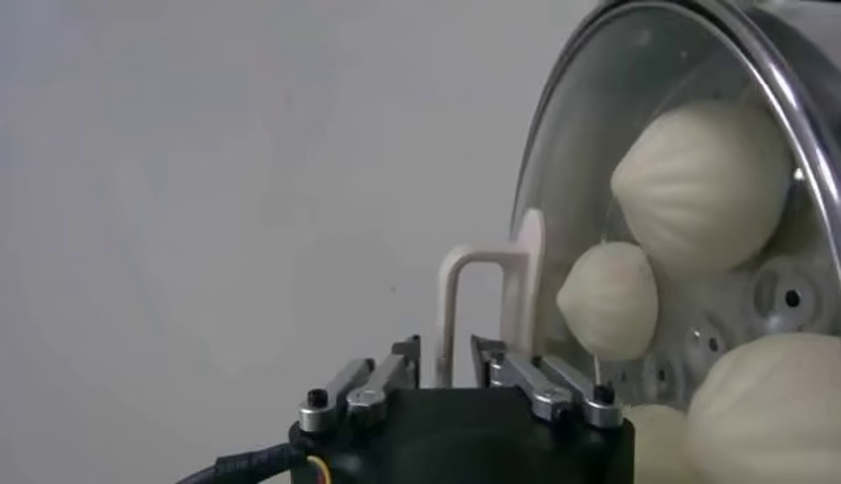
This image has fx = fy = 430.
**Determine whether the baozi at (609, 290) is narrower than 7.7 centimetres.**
yes

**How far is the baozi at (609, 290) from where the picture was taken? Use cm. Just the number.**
26.1

